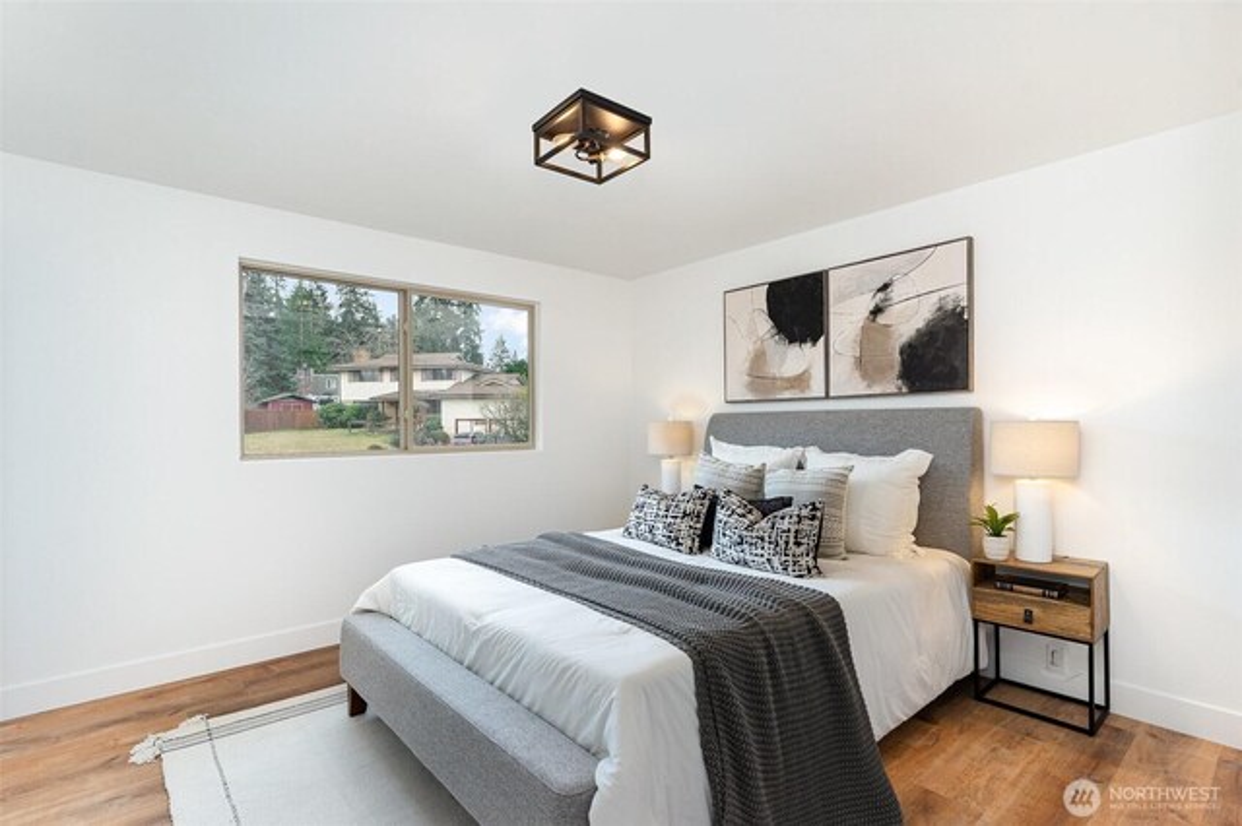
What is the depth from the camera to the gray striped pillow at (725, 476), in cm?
318.2
